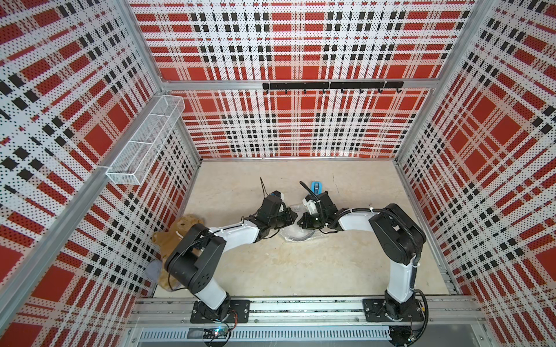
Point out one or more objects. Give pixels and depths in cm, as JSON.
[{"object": "blue tape dispenser", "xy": [316, 187], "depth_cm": 104.6}, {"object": "aluminium base rail", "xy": [296, 319], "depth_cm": 74.6}]
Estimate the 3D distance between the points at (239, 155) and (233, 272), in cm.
68.4
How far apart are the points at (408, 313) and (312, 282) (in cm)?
32.9
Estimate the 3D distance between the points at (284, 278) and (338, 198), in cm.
46.2
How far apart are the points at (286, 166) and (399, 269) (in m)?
0.779
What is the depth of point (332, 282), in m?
0.826
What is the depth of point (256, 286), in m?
0.807
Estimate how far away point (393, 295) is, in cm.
64.3
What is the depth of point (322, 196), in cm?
79.6
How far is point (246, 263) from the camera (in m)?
0.862
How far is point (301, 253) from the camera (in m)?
0.885
